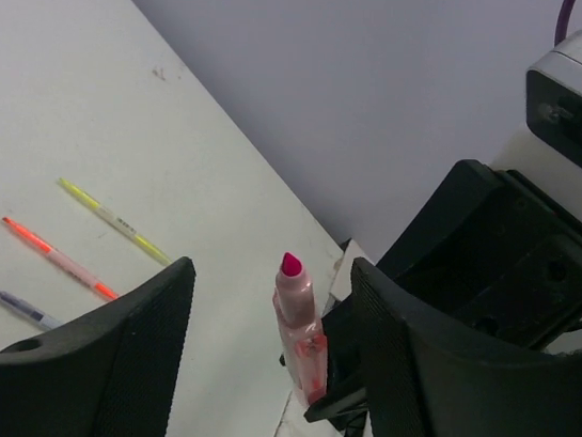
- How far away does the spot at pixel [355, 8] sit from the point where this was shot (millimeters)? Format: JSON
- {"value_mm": 671}
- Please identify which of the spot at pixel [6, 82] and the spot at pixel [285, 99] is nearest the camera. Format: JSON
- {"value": "spot at pixel [6, 82]"}
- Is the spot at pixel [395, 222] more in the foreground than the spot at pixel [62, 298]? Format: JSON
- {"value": false}
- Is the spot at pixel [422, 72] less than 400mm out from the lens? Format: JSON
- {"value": false}
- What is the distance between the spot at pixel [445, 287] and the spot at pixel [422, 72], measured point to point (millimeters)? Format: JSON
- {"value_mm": 568}
